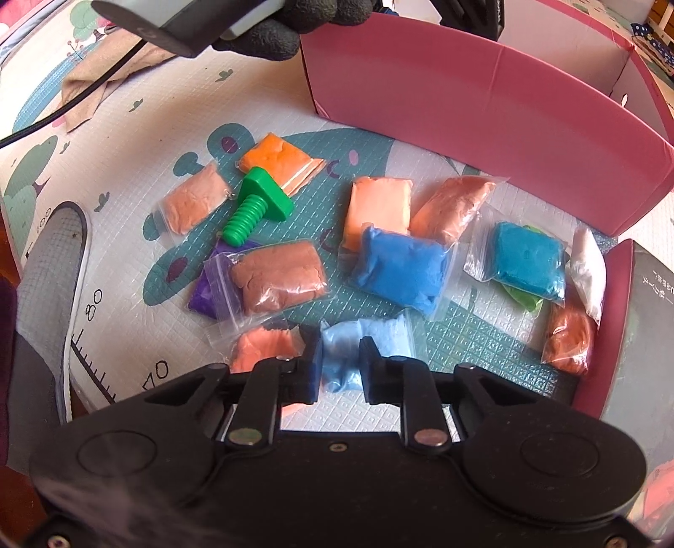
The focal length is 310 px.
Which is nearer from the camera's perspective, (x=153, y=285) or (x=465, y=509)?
(x=465, y=509)

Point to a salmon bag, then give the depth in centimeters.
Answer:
[263,345], 18.1 centimeters

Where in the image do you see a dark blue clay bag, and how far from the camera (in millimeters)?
(402,269), 170 millimeters

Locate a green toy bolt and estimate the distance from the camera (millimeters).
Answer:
(257, 206), 198 millimeters

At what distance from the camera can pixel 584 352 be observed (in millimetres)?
148

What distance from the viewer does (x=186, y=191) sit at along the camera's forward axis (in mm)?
221

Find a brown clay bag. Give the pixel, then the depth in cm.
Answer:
[278, 278], 18.0 cm

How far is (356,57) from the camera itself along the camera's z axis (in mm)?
174

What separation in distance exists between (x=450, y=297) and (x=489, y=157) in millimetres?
109

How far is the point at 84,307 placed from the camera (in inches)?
8.42

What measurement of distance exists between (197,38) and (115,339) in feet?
0.740

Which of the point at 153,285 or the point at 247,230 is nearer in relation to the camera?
the point at 247,230

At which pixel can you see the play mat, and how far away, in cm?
[126,138], 28.6 cm

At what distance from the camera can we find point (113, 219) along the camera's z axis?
243 millimetres

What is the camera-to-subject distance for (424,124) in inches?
8.09

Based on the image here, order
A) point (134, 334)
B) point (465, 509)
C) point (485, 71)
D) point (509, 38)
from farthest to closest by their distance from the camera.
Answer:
point (509, 38), point (134, 334), point (485, 71), point (465, 509)

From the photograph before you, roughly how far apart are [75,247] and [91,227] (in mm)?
37

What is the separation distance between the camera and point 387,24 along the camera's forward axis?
0.459 ft

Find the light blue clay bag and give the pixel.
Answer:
(390, 338)

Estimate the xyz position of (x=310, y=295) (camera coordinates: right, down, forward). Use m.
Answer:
(-0.017, 0.013, 0.185)

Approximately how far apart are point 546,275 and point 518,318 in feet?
0.119

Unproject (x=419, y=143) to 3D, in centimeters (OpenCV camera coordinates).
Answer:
(6.3, -10.2, 22.6)

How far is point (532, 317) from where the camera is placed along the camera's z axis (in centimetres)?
17.7
